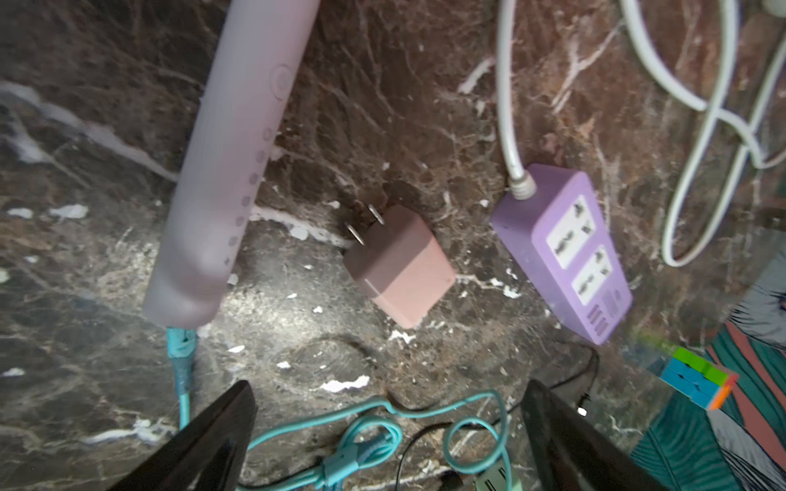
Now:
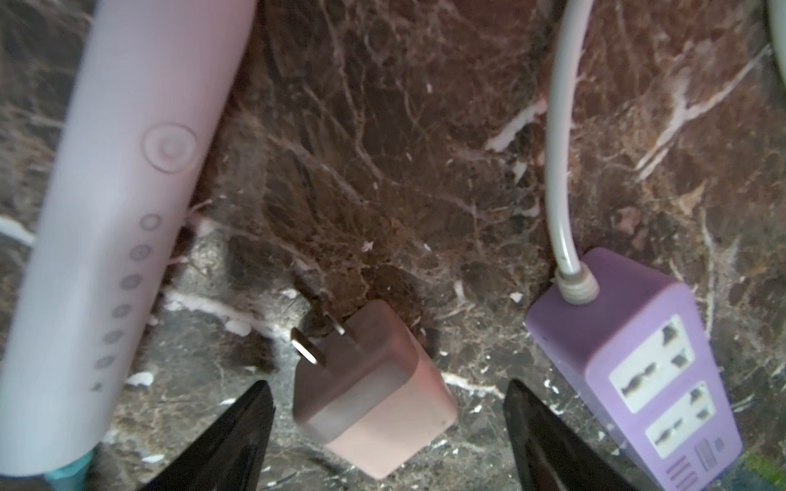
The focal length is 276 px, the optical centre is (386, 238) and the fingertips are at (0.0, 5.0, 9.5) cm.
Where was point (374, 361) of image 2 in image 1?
[405, 233]
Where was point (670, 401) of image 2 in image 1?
[585, 260]
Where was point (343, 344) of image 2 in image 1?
[379, 231]
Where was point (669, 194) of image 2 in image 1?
[573, 124]
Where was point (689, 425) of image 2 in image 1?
[598, 279]
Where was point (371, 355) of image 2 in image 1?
[402, 232]
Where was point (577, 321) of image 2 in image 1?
[524, 207]
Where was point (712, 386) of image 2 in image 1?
[609, 250]
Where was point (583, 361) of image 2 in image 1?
[530, 229]
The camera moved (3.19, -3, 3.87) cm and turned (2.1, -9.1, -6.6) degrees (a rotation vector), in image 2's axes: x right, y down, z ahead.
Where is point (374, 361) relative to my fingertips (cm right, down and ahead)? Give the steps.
In image 1: (405, 233)
Lens distortion: small
Without the rotation = (405, 233) rotated by (-2.1, 9.1, 6.6) degrees = (450, 248)
Disparity in y = 248 − 361 = -113 px
Pixels from centre = 248 − 238 = 10 px
Depth = (focal length × move down − pixels from centre × move ahead) / disparity = (276 × (-3) − 10 × 3.87) / (-113) = (-828 − 38.7) / (-113) = -866.7 / (-113) = 7.7 cm
Right of the camera ≈ -0.3 cm
Down from the camera ≈ 3.2 cm
From the fingertips = (right, down, depth) − fingertips = (-0.3, 3.2, 7.7) − (0.0, 5.0, 9.5) = (-0.3, -1.8, -1.8) cm
Between the fingers? no
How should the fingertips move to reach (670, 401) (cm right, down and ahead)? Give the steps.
In image 1: (585, 260)
Lens distortion: small
Without the rotation = (585, 260) rotated by (-2.1, 9.1, 6.6) degrees = (657, 303)
Disparity in y = 303 − 401 = -98 px
Pixels from centre = 303 − 238 = 65 px
Depth = (focal length × move down − pixels from centre × move ahead) / disparity = (276 × (-3) − 65 × 3.87) / (-98) = (-828 − 251.55) / (-98) = -1079.55 / (-98) = 11.0 cm
Right of the camera ≈ 11.4 cm
Down from the camera ≈ 6.1 cm
From the fingertips = (right, down, depth) − fingertips = (11.4, 6.1, 11.0) − (0.0, 5.0, 9.5) = (11.4, 1.1, 1.5) cm
Between the fingers? no
